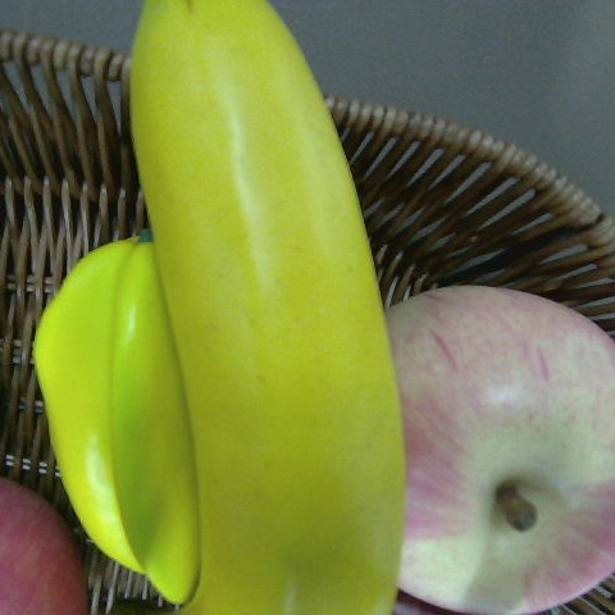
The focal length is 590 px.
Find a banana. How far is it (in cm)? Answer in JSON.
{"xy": [264, 256], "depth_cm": 10.5}
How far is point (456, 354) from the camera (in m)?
0.132
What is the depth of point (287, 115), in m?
0.108
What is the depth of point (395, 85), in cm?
18.3
